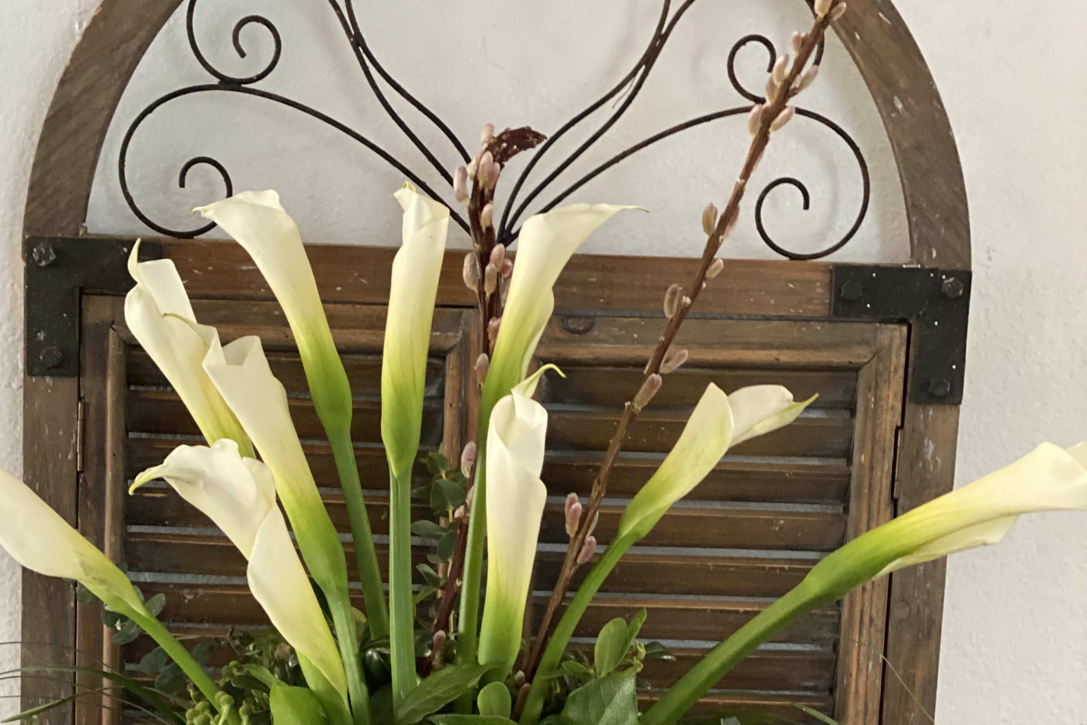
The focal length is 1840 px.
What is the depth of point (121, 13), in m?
1.064
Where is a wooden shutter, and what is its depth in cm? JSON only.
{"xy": [669, 572], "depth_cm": 109.6}
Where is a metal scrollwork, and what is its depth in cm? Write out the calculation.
Pixel: (416, 116)
Edge pixels: (191, 50), (859, 149)
Size in pixels = √((859 - 191)² + (149 - 50)²) = 675 px
True size ≈ 40.1 cm
Distance from the camera = focal length · true size / size in pixels = 1840 · 40.1 / 675 = 109.3 cm
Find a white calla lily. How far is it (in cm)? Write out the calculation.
Pixel: (411, 323)
Edge pixels: (395, 472), (421, 194)
Size in pixels = √((421 - 395)² + (472 - 194)²) = 279 px
True size ≈ 13.0 cm
Distance from the camera = focal length · true size / size in pixels = 1840 · 13.0 / 279 = 85.7 cm
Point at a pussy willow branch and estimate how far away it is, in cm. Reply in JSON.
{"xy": [717, 229], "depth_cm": 83.3}
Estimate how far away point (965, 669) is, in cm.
113.9
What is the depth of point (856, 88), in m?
1.104
